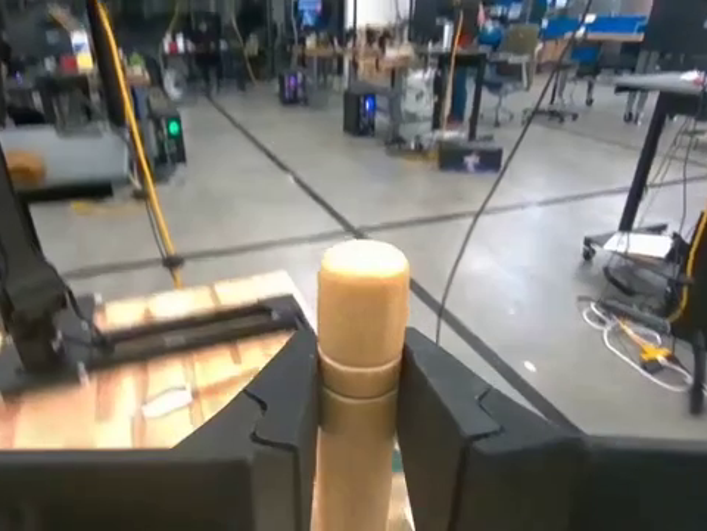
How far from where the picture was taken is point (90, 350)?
64.2 cm

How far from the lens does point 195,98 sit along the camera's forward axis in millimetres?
7039

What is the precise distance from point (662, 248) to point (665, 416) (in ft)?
3.678

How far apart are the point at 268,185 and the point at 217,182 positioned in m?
0.469

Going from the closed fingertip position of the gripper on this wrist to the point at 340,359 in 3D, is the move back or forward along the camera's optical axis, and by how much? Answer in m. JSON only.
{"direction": "back", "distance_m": 0.019}

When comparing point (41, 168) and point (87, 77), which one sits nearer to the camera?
point (41, 168)

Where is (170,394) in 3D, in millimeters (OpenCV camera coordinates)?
(-242, 170, 604)

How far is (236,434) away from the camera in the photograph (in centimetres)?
5.9

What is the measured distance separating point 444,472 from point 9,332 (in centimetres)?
69.0

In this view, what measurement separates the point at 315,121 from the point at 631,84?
4.243 meters

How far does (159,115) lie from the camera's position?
427.5cm

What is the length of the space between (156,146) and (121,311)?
402.3cm

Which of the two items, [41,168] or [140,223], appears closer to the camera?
[41,168]

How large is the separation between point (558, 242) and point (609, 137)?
305.3 centimetres

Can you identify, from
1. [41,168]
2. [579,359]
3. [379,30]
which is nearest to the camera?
[41,168]

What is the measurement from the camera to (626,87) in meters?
2.459

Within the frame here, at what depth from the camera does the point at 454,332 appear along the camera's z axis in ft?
7.332

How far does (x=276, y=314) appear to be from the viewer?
75.1 cm

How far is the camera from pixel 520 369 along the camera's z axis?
2.020 meters

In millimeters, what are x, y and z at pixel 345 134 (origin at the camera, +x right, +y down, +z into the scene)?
(-113, -1503, 5534)

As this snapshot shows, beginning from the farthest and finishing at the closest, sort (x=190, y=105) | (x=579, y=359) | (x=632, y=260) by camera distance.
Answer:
(x=190, y=105), (x=632, y=260), (x=579, y=359)

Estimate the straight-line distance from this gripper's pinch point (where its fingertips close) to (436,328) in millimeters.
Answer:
2199

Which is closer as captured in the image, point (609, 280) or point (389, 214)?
point (609, 280)

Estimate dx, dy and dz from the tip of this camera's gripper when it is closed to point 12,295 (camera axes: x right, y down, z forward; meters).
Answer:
(-0.413, 0.017, 0.426)

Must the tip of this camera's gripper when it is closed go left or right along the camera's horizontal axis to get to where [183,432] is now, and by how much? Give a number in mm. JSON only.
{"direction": "left", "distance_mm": 205}

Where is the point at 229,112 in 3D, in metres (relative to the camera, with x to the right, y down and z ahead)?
(-1.760, -2.138, 6.549)

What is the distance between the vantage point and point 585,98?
6.981 meters
